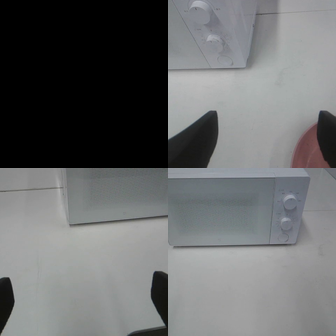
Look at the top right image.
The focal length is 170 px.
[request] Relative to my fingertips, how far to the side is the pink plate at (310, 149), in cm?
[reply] 8.0 centimetres right to line up with the pink plate at (310, 149).
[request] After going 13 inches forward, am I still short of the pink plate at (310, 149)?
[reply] no
